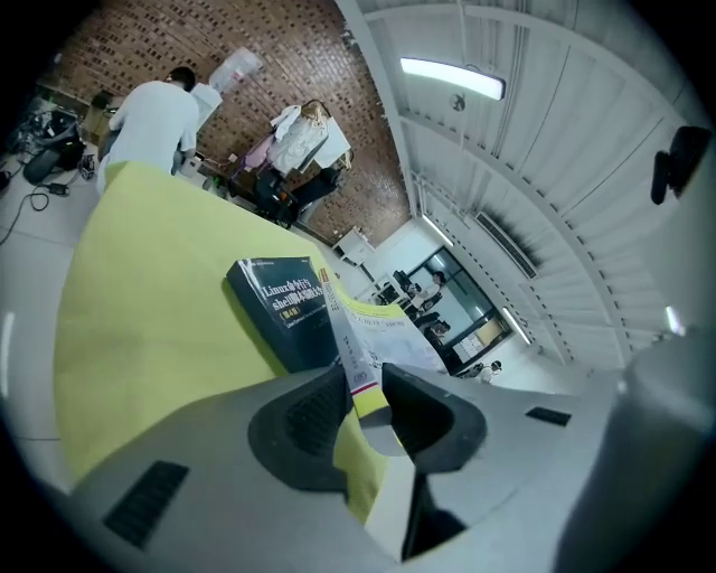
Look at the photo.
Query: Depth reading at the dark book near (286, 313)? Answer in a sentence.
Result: The dark book near (286, 313) sits 23 centimeters from the camera.
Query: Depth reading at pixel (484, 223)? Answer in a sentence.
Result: Pixel (484, 223) sits 245 centimeters from the camera.
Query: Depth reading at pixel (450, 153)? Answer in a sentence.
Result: Pixel (450, 153) sits 227 centimeters from the camera.
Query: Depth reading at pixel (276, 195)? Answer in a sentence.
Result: Pixel (276, 195) sits 170 centimeters from the camera.
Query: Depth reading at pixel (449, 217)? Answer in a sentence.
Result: Pixel (449, 217) sits 408 centimeters from the camera.
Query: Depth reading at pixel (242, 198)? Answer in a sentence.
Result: Pixel (242, 198) sits 196 centimeters from the camera.
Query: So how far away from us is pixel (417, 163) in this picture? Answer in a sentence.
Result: Measured from the camera, pixel (417, 163) is 328 centimeters away.
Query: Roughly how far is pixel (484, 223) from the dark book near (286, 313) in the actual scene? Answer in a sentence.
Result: Between pixel (484, 223) and the dark book near (286, 313), the distance is 338 centimeters.
